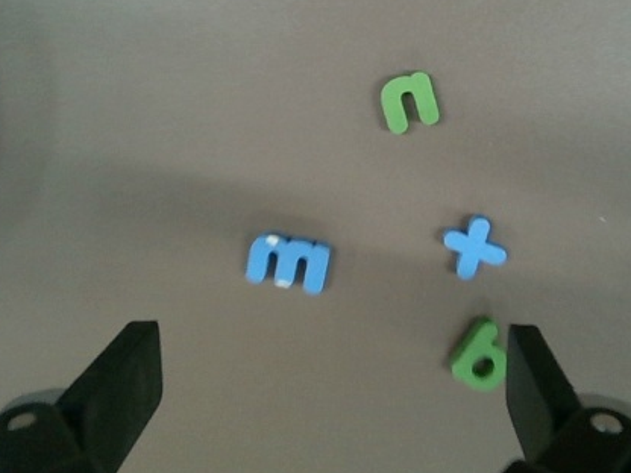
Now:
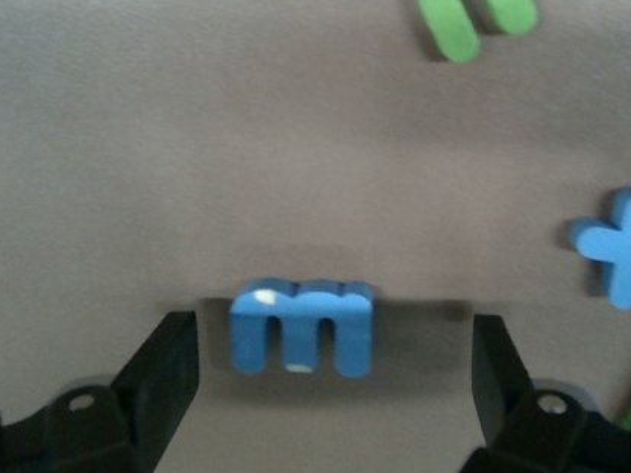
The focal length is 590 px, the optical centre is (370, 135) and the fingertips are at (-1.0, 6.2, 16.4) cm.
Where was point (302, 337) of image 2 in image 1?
[287, 267]
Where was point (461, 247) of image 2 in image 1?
[383, 232]
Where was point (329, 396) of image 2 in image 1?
[296, 304]
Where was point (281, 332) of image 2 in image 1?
[276, 262]
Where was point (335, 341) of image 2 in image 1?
[306, 272]
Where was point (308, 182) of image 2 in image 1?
[306, 182]
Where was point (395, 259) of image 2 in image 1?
[345, 232]
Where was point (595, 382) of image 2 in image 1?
[445, 322]
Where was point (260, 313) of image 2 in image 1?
[266, 249]
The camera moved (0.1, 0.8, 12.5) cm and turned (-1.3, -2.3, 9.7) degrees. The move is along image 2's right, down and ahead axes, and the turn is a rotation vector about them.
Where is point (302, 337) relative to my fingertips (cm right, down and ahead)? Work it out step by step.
In image 1: (287, 267)
Lens distortion: small
With the camera's turn undone = (287, 267) rotated by (1.3, 2.3, -9.7) degrees = (333, 263)
Shift in y = 263 - 337 = -74 px
Pixels from centre = 263 - 135 = 128 px
Depth = (focal length × move down - pixels from centre × move ahead) / shift = (590 × 0.8 - 128 × 12.5) / (-74) = (472 - 1600) / (-74) = -1128 / (-74) = 15.2 cm
Right of the camera = (x - centre x) × depth / focal length = (302 - 370) × 15.2 / 590 = -1.8 cm
Down from the camera = (y - centre y) × depth / focal length = (337 - 135) × 15.2 / 590 = 5.2 cm
From the fingertips = (right, down, depth) - fingertips = (-1.8, 5.2, 15.2) - (-1.0, 6.2, 16.4) = (-0.8, -1.0, -1.2) cm
Is that point where the fingertips would close? maybe
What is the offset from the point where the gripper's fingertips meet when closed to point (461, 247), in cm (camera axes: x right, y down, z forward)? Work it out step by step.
In image 1: (383, 232)
Lens distortion: small
With the camera's turn undone = (383, 232) rotated by (1.3, 2.3, -9.7) degrees = (422, 213)
Shift in x = 422 - 461 = -39 px
Pixels from centre = 422 - 370 = 52 px
Depth = (focal length × move right - pixels from centre × move ahead) / shift = (590 × 0.1 - 52 × 12.5) / (-39) = (59 - 650) / (-39) = -591 / (-39) = 15.2 cm
Right of the camera = (x - centre x) × depth / focal length = (461 - 370) × 15.2 / 590 = 2.3 cm
Down from the camera = (y - centre y) × depth / focal length = (247 - 135) × 15.2 / 590 = 2.9 cm
From the fingertips = (right, down, depth) - fingertips = (2.3, 2.9, 15.2) - (-1.0, 6.2, 16.4) = (3.3, -3.3, -1.2) cm
Is that point where the fingertips would close? no
